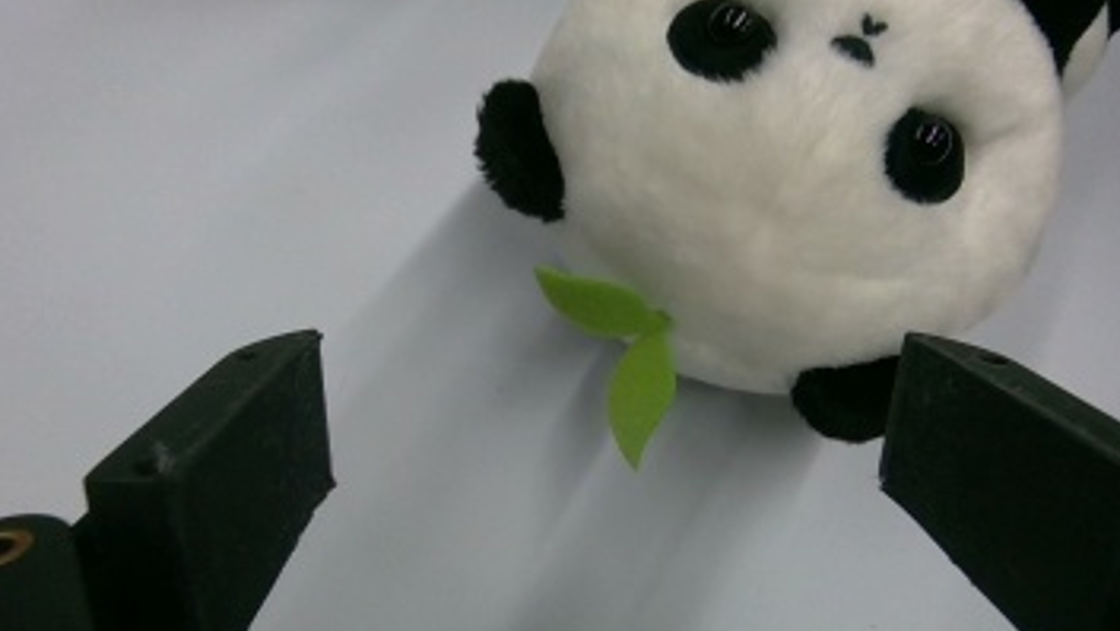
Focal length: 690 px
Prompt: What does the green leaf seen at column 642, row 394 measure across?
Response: 1.7 centimetres.

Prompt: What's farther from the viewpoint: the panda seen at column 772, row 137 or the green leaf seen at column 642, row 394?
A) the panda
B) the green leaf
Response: B

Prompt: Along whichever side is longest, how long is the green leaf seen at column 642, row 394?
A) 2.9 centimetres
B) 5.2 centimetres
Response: A

